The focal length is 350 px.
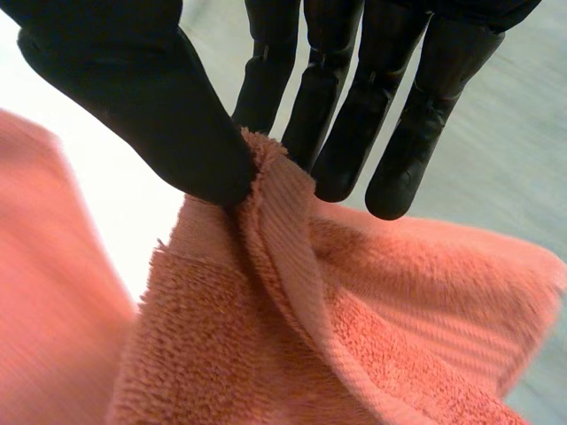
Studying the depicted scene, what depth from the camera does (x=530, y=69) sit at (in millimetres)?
486

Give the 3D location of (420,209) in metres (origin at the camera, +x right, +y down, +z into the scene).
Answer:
(0.221, 0.000, 0.549)

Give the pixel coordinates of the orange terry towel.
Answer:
(292, 355)

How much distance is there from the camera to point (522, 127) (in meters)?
0.488

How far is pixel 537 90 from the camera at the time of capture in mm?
481

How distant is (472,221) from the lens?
0.512m

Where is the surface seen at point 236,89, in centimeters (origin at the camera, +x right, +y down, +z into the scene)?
(-9.3, -25.6, 74.5)

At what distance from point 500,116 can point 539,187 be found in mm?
115

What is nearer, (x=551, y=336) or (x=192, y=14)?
(x=551, y=336)

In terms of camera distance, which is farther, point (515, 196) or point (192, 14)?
point (192, 14)

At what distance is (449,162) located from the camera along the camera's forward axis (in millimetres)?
532

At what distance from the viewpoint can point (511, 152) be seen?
492 millimetres

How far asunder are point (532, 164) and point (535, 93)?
0.099 metres

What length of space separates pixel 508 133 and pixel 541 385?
0.347 metres

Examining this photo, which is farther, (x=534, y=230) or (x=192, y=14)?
(x=192, y=14)

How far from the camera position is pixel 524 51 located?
49.0cm

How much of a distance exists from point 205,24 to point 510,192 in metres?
0.713

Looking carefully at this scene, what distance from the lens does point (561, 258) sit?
1.499ft
